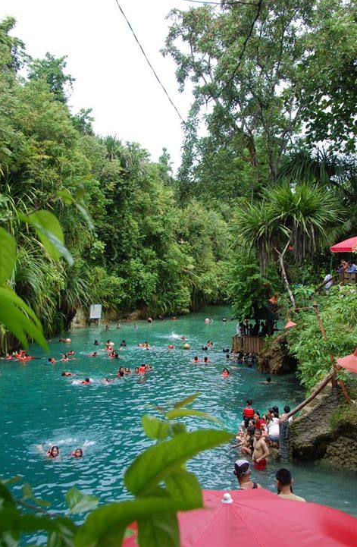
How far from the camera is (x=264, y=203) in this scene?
570 inches

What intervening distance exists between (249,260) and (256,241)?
2.81 meters

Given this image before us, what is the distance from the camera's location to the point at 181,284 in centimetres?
3366

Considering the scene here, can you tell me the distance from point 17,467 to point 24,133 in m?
17.1

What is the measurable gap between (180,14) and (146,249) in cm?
1736

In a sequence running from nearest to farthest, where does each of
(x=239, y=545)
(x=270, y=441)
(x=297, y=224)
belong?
(x=239, y=545) → (x=270, y=441) → (x=297, y=224)

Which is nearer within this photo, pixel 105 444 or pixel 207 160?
pixel 105 444

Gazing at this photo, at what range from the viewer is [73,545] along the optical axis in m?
0.50

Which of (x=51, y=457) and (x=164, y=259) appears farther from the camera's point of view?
(x=164, y=259)

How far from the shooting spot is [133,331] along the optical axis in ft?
85.0

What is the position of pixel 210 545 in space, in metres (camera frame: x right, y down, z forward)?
(0.24, 2.07, 3.66)

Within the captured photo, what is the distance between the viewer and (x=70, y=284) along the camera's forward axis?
77.9 feet

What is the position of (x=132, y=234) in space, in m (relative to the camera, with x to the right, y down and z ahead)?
(-3.01, -2.52, 31.23)

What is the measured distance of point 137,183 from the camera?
31.7 meters

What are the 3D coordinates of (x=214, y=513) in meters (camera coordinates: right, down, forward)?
(0.30, 2.00, 4.00)

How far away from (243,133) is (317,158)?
299 cm

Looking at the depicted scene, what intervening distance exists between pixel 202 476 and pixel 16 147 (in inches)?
665

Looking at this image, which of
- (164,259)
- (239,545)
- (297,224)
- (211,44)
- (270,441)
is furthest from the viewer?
(164,259)

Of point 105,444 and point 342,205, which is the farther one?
point 342,205

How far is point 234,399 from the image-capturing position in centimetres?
1364

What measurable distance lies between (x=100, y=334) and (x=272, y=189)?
1260 cm

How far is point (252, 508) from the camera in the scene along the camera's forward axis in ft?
13.4

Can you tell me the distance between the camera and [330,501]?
727 cm
